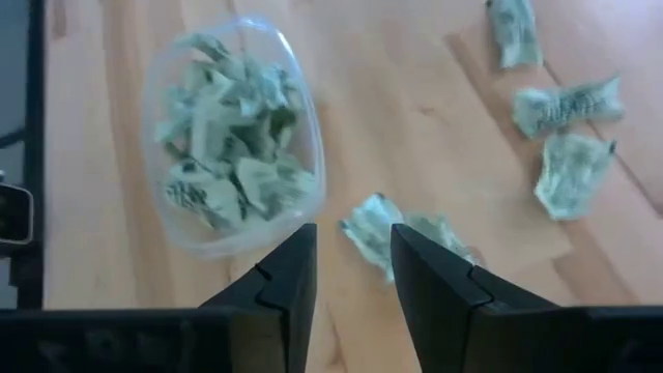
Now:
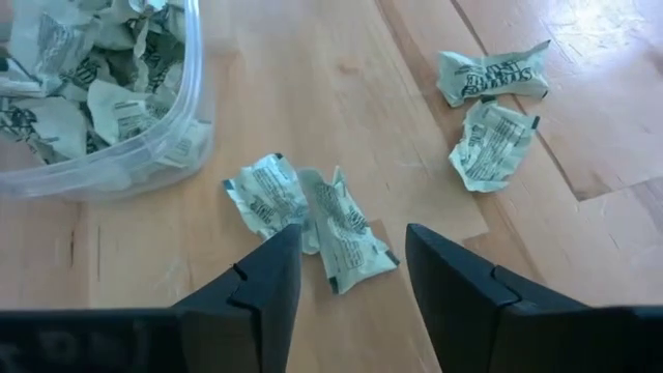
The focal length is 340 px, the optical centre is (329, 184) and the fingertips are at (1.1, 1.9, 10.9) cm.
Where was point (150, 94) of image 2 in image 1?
[278, 162]
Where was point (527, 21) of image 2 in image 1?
[598, 52]
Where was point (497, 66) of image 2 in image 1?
[572, 99]
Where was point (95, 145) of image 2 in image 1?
[244, 208]
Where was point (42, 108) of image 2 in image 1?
[211, 187]
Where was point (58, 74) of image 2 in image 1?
[215, 159]
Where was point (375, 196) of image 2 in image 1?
[469, 225]
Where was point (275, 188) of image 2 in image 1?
[384, 226]
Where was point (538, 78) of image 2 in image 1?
[612, 104]
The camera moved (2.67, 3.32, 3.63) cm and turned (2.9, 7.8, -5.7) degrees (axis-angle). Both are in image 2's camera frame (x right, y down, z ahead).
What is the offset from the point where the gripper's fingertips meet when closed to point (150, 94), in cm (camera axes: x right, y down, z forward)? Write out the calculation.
Same point in image 1: (278, 162)
Lens distortion: small
Without the rotation = (278, 162) rotated by (-2.9, -7.8, 5.7) degrees = (231, 171)
Shift in x = 231 - 150 = 81 px
Pixels from centre = 231 - 329 = -98 px
Depth = (focal length * move right - pixels from centre * move ahead) / shift = (340 * 2.67 - (-98) * 3.63) / 81 = (907.8 - (-355.74)) / 81 = 1263.54 / 81 = 15.6 cm
Right of the camera = (x - centre x) * depth / focal length = (150 - 329) * 15.6 / 340 = -8.2 cm
Down from the camera = (y - centre y) * depth / focal length = (94 - 184) * 15.6 / 340 = -4.1 cm
From the fingertips = (right, down, depth) - fingertips = (-8.2, -4.1, 15.6) - (1.1, 1.9, 10.9) = (-9.3, -6.0, 4.7) cm
Is that point where the fingertips would close? no
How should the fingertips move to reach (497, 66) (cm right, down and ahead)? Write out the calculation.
Same point in image 1: (572, 99)
Lens distortion: small
Without the rotation = (572, 99) rotated by (-2.9, -7.8, 5.7) degrees = (512, 143)
Shift in y = 143 - 66 = 77 px
Pixels from centre = 143 - 184 = -41 px
Depth = (focal length * move down - pixels from centre * move ahead) / shift = (340 * 3.32 - (-41) * 3.63) / 77 = (1128.8 - (-148.83)) / 77 = 1277.63 / 77 = 16.6 cm
Right of the camera = (x - centre x) * depth / focal length = (497 - 329) * 16.6 / 340 = 8.2 cm
Down from the camera = (y - centre y) * depth / focal length = (66 - 184) * 16.6 / 340 = -5.8 cm
From the fingertips = (right, down, depth) - fingertips = (8.2, -5.8, 16.6) - (1.1, 1.9, 10.9) = (7.1, -7.7, 5.7) cm
Is that point where the fingertips would close? no
